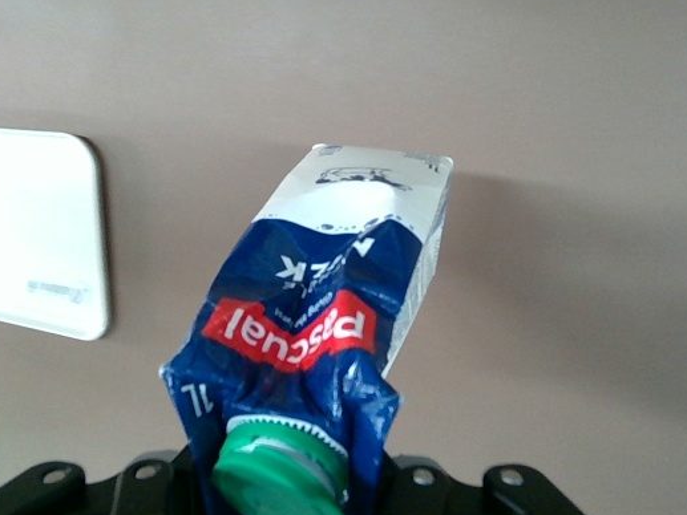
At which pixel can you see a carton, and how far away, in inches? Not visible? Then just say "null".
=> [323, 309], 5.3 in
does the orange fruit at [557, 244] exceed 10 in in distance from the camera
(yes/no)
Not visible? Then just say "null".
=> null
